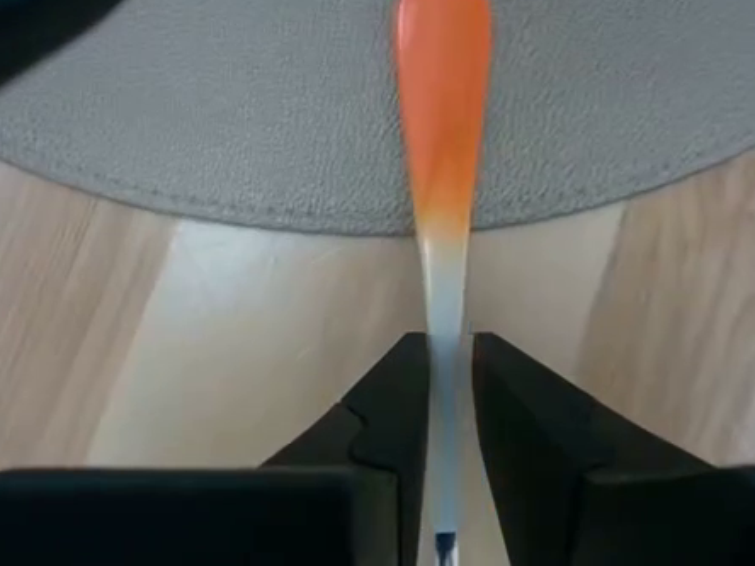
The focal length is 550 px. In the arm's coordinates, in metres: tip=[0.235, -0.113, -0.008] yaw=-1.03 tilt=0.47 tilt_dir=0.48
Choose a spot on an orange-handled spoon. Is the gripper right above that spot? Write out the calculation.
Orange-handled spoon: at (442, 11)
Going straight down, the gripper lands at: (450, 359)
Offset right in the image ≈ -0.001 m
Offset up in the image ≈ 0.074 m
Image right, in the arm's axes = (cos(yaw), sin(yaw)) = (cos(-1.03), sin(-1.03)) = (0.515, -0.857)
Image up, in the arm's axes = (-sin(yaw), cos(yaw)) = (0.857, 0.515)
Move = offset right × image right + offset up × image up = -0.001 × (0.515, -0.857) + 0.074 × (0.857, 0.515) = (0.063, 0.039) m
Goal = tip + move = (0.235, -0.113) + (0.063, 0.039) = (0.298, -0.074) m
Distance to move = √(0.063² + 0.039²) = 0.074 m
Lined up (within 0.02 m)? 0.074 ≥ 0.02, so no
